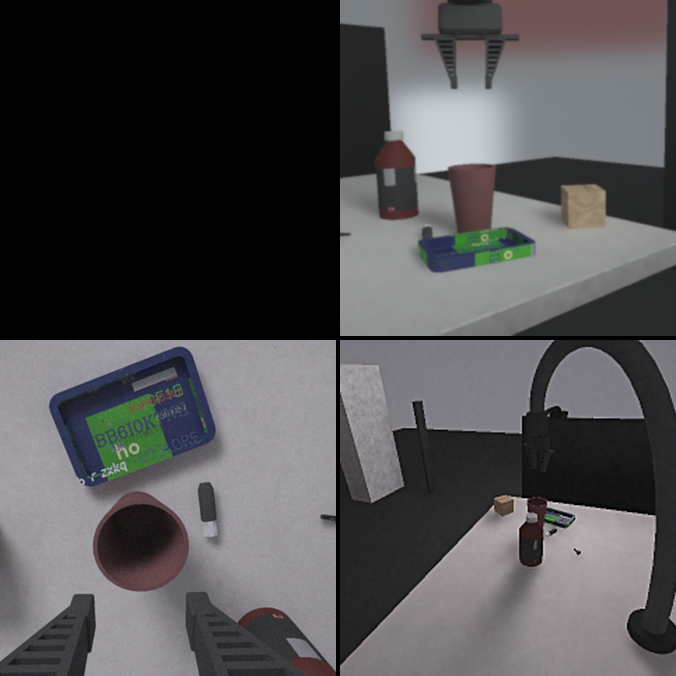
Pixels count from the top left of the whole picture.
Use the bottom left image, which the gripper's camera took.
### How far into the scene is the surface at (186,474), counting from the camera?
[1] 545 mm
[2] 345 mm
2

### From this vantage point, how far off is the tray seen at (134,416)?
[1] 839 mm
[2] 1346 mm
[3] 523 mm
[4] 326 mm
4

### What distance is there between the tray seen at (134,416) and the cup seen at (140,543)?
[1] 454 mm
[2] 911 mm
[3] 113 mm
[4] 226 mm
3

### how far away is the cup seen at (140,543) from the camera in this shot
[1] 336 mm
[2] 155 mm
1

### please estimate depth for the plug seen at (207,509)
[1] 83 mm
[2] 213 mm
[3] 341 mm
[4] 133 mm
3

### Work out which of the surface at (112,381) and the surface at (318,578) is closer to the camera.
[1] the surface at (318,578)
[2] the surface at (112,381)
2

